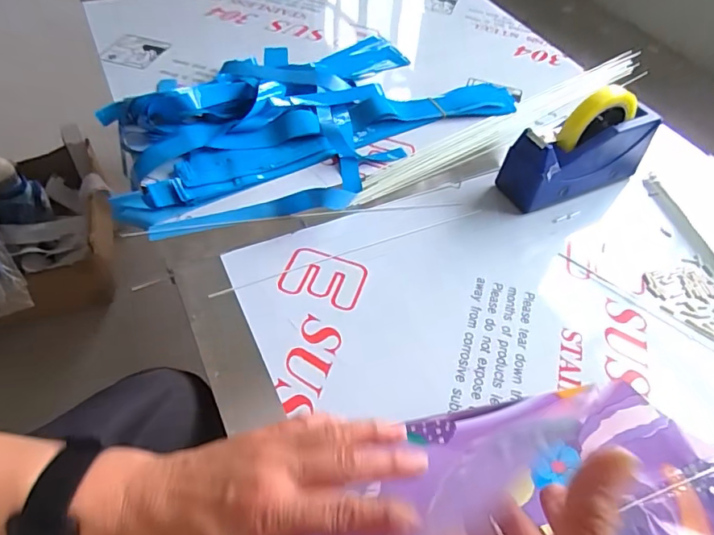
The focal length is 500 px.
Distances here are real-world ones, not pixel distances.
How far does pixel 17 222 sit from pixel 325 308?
2.957 ft

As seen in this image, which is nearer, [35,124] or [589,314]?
[589,314]

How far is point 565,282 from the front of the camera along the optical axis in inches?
23.59

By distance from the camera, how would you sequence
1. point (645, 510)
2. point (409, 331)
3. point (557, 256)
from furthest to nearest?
point (557, 256), point (409, 331), point (645, 510)

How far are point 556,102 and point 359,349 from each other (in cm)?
57.9

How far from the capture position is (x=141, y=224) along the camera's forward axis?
24.91 inches

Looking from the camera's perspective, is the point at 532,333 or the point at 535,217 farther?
the point at 535,217

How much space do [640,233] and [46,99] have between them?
6.409 ft

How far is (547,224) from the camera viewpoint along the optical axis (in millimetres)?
661

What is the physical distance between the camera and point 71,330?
42.73 inches

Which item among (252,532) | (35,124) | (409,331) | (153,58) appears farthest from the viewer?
(35,124)

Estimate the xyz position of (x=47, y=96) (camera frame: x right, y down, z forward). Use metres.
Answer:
(-1.106, -0.611, 1.800)

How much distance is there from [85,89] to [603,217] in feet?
5.909

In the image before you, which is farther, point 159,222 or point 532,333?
point 159,222

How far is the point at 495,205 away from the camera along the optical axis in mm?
682

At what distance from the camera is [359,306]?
1.834 ft

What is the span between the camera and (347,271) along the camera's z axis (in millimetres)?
593

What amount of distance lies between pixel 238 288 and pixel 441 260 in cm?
23.9

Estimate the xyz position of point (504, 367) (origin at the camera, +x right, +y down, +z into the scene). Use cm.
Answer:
(15.2, 10.3, 52.1)

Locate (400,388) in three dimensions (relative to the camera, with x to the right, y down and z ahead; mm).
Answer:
(44, 120, 501)

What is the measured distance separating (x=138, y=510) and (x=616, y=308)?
52.4cm

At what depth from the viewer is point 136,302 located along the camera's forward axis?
3.615 ft

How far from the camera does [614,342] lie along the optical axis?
21.64 inches
